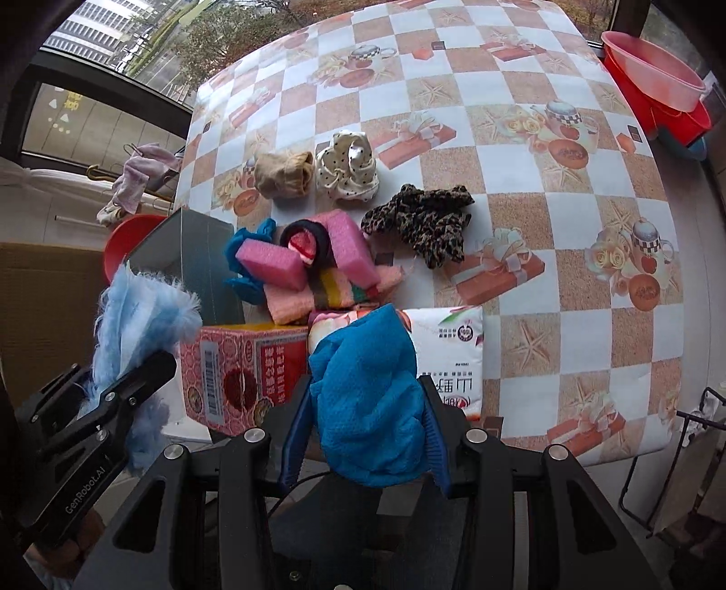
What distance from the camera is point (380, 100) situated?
28.9cm

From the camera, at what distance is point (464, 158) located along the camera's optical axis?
0.259 m

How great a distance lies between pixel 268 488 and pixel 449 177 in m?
0.301

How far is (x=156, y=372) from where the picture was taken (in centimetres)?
11.9

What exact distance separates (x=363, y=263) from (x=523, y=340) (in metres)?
0.172

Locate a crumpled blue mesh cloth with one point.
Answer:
(368, 399)

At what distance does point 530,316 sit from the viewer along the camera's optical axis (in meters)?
0.241

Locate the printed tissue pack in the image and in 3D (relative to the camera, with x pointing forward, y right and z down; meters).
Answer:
(450,358), at (0.205, 0.065, 0.037)

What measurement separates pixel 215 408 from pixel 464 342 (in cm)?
19.4

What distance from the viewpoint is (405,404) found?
9.6 cm

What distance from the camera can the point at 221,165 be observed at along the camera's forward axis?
0.378 metres

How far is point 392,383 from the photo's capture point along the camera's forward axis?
9.8 cm

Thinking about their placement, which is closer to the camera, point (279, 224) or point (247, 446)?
point (247, 446)

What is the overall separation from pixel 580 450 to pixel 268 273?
1.264 ft

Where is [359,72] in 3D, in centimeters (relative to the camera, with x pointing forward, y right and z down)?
(29.7, -1.0, -34.3)

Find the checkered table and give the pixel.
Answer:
(521,181)

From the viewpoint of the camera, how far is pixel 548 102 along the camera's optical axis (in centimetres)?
21.6

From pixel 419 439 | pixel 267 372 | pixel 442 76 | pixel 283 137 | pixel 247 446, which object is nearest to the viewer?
pixel 247 446

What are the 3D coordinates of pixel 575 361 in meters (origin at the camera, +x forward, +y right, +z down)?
(0.223, 0.212, 0.052)

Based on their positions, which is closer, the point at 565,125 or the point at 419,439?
the point at 419,439
